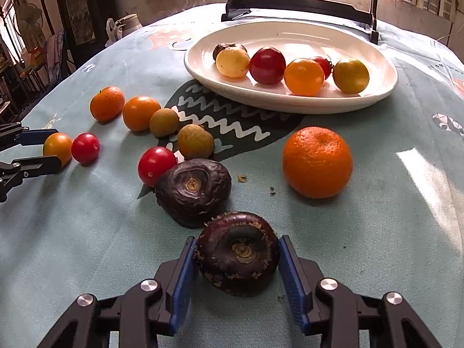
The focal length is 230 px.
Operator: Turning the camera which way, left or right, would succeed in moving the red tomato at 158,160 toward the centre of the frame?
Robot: left
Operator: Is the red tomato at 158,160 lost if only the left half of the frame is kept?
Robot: no
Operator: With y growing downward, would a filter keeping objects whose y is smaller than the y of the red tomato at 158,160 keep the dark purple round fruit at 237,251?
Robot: no
